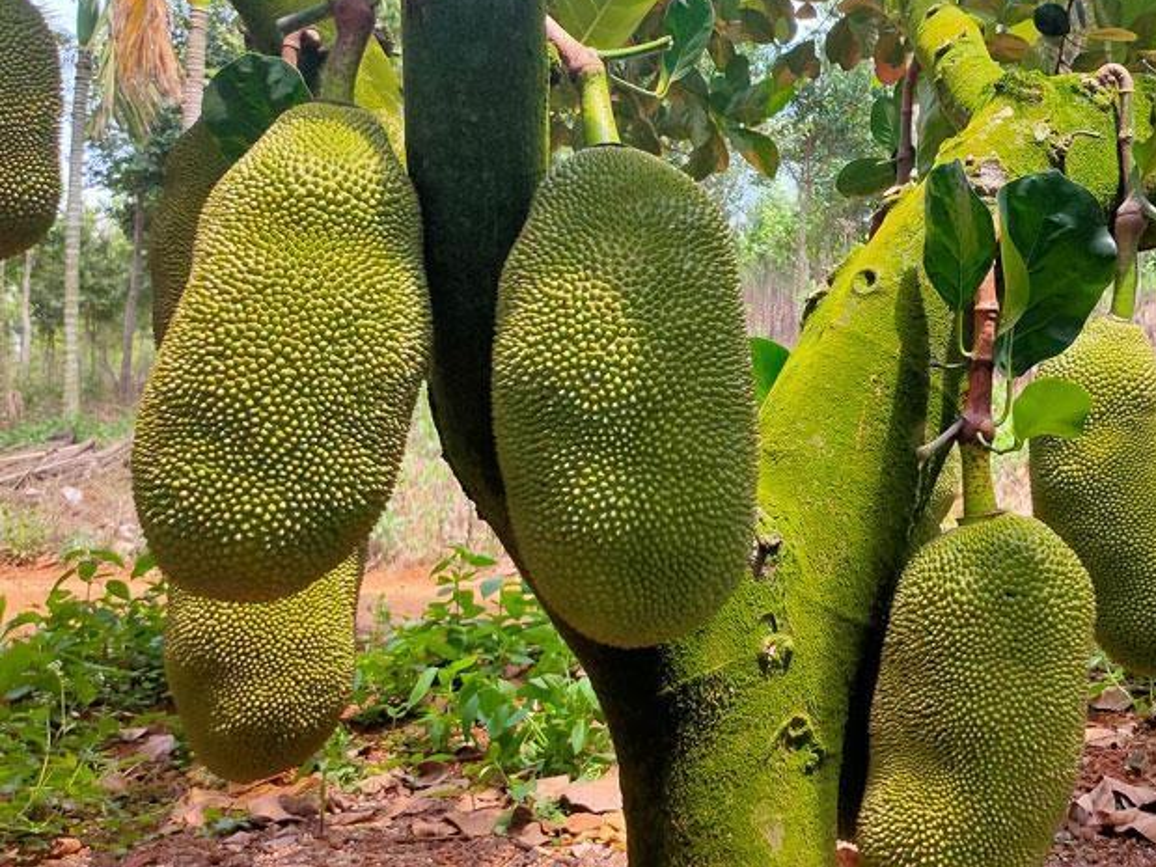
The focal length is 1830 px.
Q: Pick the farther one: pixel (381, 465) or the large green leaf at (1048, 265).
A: I'd go with the large green leaf at (1048, 265).
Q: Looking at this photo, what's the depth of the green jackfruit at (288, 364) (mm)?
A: 1380 millimeters.
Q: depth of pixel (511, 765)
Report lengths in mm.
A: Depth: 3290 millimeters.
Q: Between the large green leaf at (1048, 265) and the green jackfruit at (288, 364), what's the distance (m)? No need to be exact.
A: That's roughly 0.70 meters.
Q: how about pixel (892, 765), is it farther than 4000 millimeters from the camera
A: Nope
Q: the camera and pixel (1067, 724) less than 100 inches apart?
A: Yep
